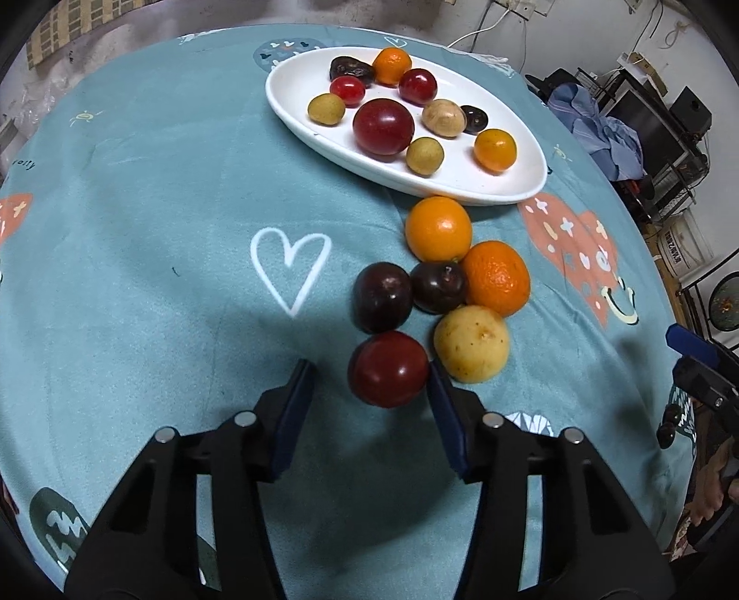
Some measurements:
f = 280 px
Input: distance from the yellow fruit at (470,344) to the white heart at (290,267)?
Output: Measured point to point, the yellow fruit at (470,344) and the white heart at (290,267) are 0.09 m apart.
Input: Range to the white heart at (290,267)?
Output: The range from the camera to the white heart at (290,267) is 0.14 m.
Input: How much farther from the camera is point (488,103) than the yellow fruit at (470,344)?
Output: Subtracting the depth of the yellow fruit at (470,344) from that of point (488,103) gives 0.13 m.
